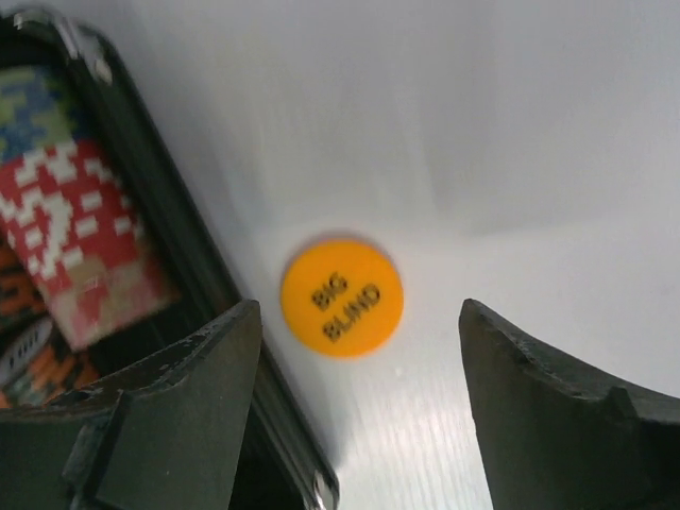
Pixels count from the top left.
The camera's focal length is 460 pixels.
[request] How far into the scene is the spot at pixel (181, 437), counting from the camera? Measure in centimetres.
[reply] ~8.4 centimetres.
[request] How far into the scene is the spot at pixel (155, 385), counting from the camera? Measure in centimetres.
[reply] ~8.2 centimetres.
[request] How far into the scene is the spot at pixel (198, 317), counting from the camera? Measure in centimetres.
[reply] ~15.5 centimetres.
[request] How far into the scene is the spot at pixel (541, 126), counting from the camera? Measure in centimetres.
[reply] ~15.9 centimetres.
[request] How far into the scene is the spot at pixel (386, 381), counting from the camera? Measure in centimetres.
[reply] ~18.9 centimetres.
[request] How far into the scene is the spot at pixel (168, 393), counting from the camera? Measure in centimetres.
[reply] ~7.9 centimetres.
